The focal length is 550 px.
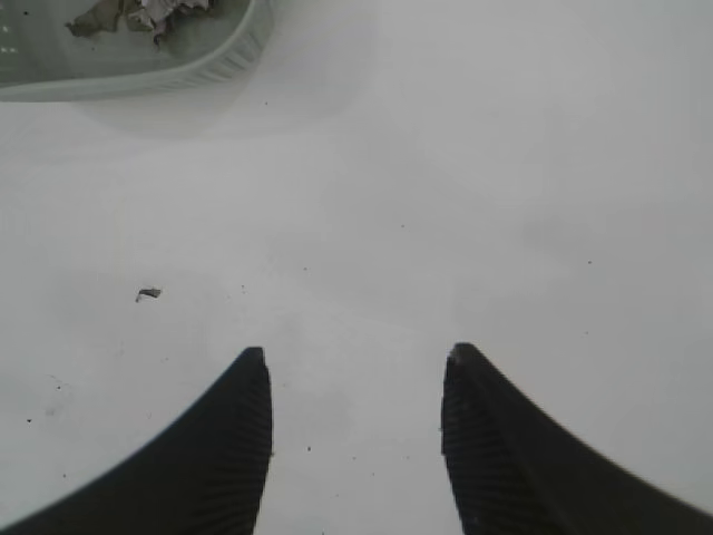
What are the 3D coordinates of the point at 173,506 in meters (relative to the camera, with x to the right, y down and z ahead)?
(-0.022, 0.031, 0.065)

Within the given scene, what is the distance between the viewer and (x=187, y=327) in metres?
0.294

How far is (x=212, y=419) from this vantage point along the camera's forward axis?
0.087m

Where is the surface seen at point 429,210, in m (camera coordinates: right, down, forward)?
(0.038, -0.019, 0.288)

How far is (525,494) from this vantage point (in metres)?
0.070

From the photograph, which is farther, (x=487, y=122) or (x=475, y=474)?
(x=487, y=122)

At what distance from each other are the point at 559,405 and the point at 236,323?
0.181 metres

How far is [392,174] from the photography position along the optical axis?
28.6 centimetres

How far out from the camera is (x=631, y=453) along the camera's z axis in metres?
0.304

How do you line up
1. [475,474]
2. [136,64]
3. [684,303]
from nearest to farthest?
1. [475,474]
2. [136,64]
3. [684,303]

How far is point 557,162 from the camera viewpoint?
0.286 meters

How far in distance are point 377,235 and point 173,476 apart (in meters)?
0.223

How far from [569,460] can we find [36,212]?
0.292 m

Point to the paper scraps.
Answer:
(139, 15)

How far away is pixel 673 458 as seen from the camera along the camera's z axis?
30.5 cm

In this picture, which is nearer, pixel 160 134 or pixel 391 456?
pixel 160 134

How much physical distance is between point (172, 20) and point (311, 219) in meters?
0.117

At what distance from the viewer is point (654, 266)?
29.3 centimetres
